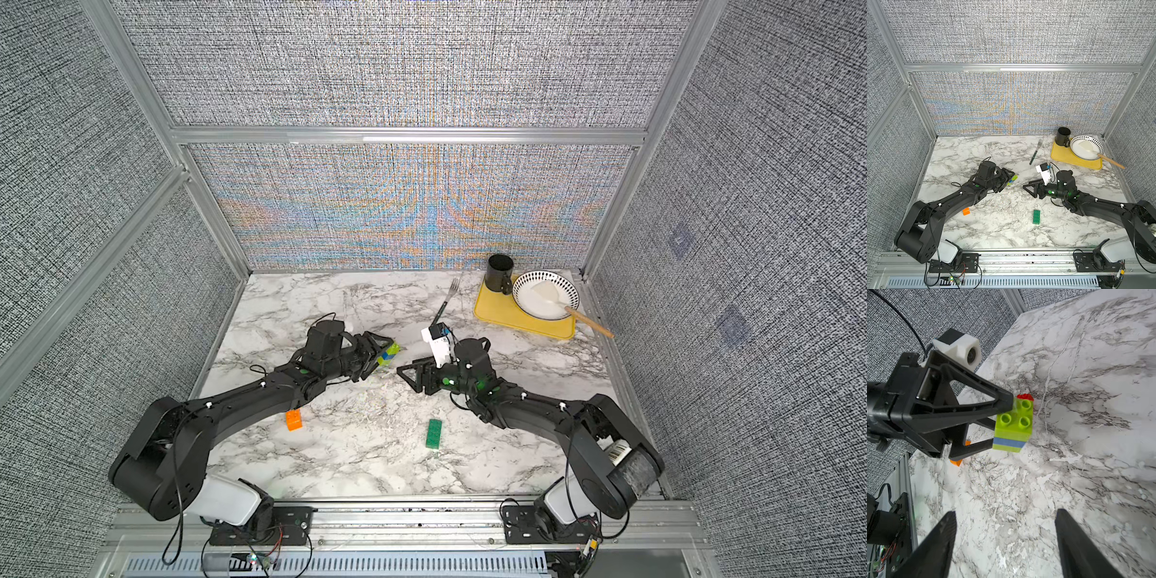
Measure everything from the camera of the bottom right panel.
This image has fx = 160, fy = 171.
Q: How far is it from the fingertips to the lime-blue-lime stem at (1013, 425), in inches? A rough figure will do.
A: The gap is 3 inches.
